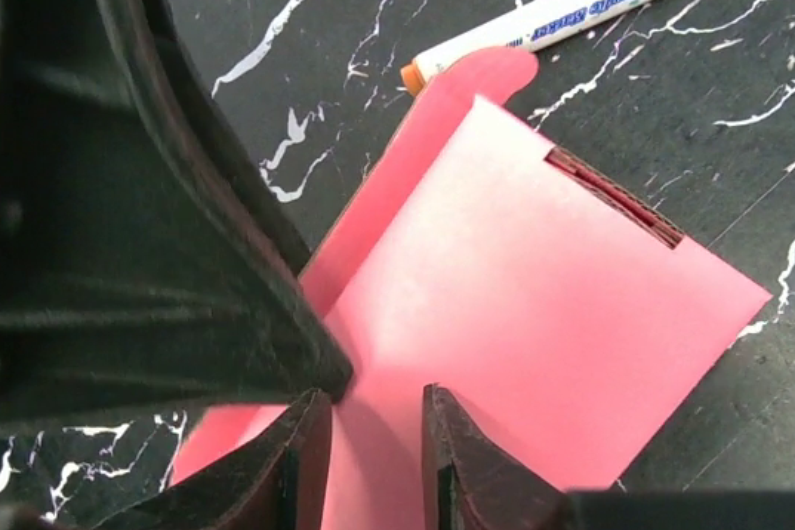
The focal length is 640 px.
Centering the tool tip on the white pen near column 585, row 3 calls for a sideways translation of 0.058 m to the right.
Measured along the approach axis, the fingertips are short of the white pen near column 585, row 3 by 0.095 m.
